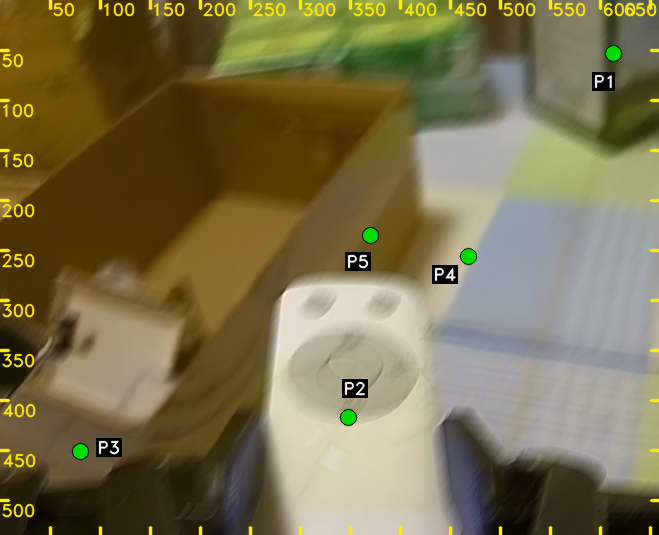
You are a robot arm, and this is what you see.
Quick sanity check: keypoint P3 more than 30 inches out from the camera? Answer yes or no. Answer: No.
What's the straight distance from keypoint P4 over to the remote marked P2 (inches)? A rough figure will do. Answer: It's about 16 inches.
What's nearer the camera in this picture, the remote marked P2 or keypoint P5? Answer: The remote marked P2 is closest.
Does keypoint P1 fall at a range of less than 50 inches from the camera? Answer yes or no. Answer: Yes.
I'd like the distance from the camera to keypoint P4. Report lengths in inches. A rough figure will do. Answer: 21 inches or so.
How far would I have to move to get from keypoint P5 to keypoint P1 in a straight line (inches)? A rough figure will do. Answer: 11 inches or so.
